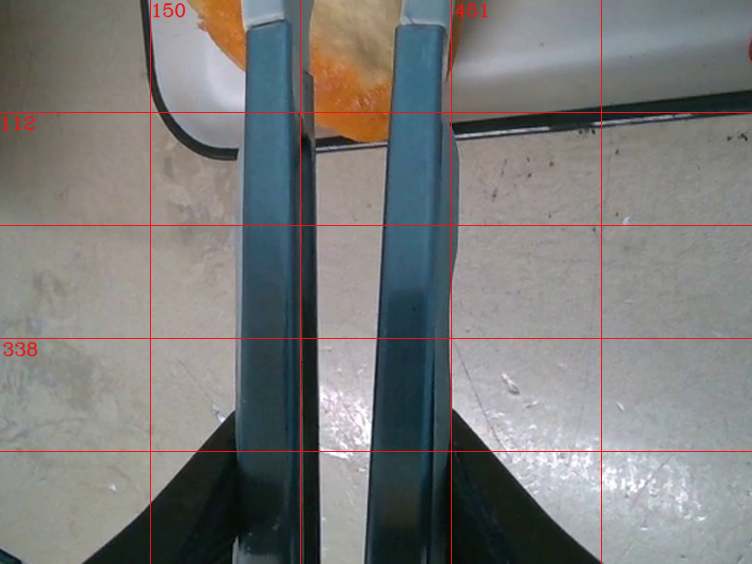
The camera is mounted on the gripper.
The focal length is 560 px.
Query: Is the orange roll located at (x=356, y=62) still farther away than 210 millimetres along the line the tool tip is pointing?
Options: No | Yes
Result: No
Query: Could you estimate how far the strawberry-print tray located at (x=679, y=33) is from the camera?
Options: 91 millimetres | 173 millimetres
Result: 173 millimetres
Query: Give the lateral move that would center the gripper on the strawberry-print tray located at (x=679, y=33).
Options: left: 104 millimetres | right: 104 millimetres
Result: right: 104 millimetres
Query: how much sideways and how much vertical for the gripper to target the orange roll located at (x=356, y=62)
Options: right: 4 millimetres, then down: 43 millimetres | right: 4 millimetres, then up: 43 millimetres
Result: right: 4 millimetres, then up: 43 millimetres
